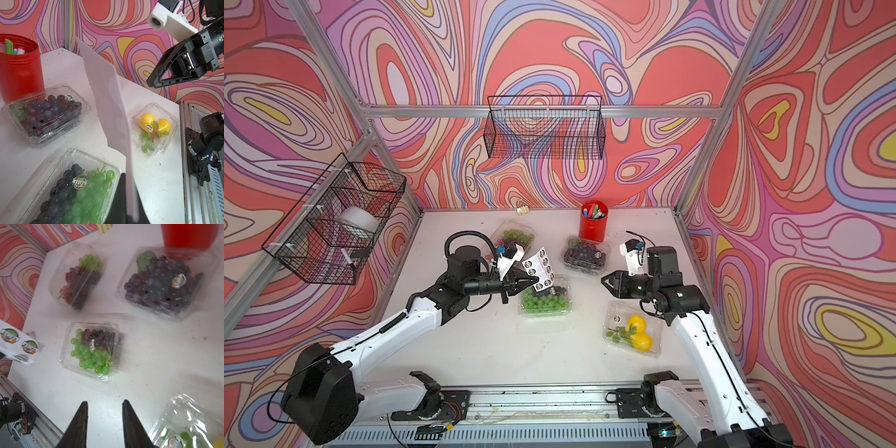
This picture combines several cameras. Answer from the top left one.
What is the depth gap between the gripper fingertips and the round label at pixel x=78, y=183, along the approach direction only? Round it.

Close to 8 centimetres.

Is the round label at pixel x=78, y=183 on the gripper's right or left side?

That's left.

